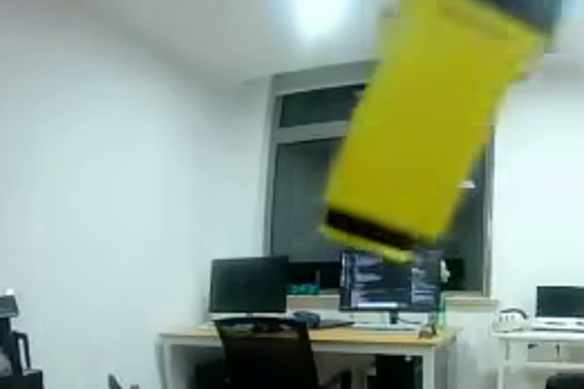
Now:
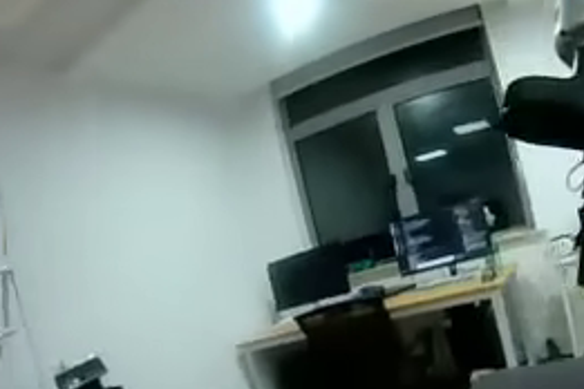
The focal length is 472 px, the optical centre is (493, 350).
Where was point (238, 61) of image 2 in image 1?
[248, 42]
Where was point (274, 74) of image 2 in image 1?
[280, 68]
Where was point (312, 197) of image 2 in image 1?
[276, 205]
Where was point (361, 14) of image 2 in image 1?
[378, 32]
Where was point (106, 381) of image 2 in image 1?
[14, 323]
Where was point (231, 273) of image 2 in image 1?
[173, 259]
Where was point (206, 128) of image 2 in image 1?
[196, 102]
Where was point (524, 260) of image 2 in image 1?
[469, 326]
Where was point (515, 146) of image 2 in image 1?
[490, 211]
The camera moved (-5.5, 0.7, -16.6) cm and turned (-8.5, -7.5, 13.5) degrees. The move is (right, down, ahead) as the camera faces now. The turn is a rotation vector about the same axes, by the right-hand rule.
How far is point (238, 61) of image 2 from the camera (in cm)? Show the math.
Same point in image 1: (248, 42)
Lens distortion: too large to triangulate
Estimated depth ≈ 222.8 cm
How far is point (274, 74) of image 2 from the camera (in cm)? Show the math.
Same point in image 1: (280, 68)
Lens distortion: too large to triangulate
Estimated depth ≈ 265.5 cm
